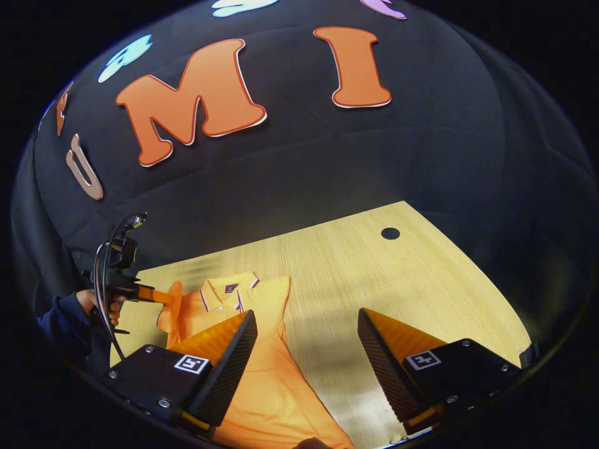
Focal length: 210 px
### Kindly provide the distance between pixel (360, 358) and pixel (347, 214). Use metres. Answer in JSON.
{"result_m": 0.480}

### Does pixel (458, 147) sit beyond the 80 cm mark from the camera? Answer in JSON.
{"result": false}

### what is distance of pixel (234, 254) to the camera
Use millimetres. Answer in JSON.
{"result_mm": 622}

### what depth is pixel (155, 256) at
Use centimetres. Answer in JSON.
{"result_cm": 62.4}

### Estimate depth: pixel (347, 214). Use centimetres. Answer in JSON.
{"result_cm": 63.3}

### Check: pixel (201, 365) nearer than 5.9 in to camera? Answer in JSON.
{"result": true}

